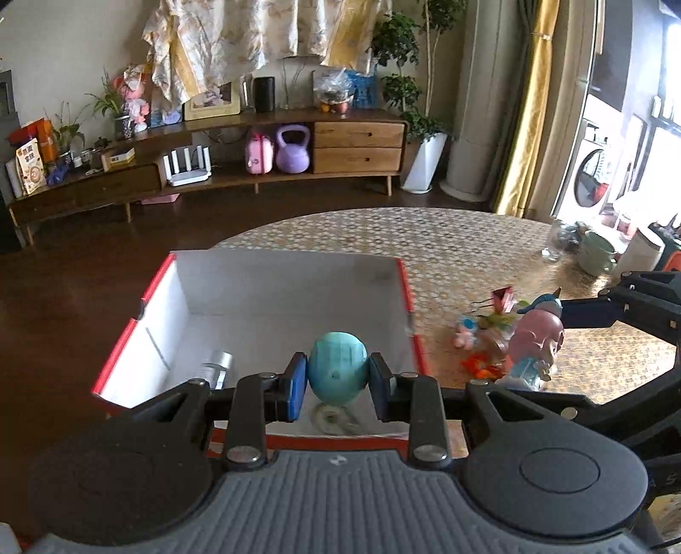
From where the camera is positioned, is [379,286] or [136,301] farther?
[136,301]

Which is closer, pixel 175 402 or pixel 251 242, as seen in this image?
pixel 175 402

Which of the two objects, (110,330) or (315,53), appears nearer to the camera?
(110,330)

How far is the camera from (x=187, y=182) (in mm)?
1578

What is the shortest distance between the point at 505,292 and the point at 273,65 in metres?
1.793

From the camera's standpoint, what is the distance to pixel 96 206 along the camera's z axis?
1.418 m

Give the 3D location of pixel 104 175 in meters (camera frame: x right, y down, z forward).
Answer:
(-1.279, -0.593, 1.326)

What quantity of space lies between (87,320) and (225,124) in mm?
1166

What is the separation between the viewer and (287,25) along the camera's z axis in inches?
49.77

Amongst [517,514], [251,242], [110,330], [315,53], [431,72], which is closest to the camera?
[517,514]

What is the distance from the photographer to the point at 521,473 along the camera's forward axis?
0.143 ft

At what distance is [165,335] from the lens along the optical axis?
34.3cm

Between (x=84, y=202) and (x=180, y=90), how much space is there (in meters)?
0.840

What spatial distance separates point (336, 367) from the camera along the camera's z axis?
0.466 feet

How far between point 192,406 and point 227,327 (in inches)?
13.67

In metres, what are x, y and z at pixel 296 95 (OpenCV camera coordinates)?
(-0.255, -1.144, 1.683)

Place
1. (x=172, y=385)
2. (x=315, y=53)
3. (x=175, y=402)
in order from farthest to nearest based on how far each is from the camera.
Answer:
1. (x=315, y=53)
2. (x=172, y=385)
3. (x=175, y=402)

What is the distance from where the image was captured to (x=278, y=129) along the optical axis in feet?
5.059

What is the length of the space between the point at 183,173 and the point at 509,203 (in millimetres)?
1955

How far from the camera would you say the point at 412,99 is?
1642 mm

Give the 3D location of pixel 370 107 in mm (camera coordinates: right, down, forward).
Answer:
(205, -1113, 1790)

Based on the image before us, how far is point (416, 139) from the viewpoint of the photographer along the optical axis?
5.444ft

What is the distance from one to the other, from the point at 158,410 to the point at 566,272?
73.0cm
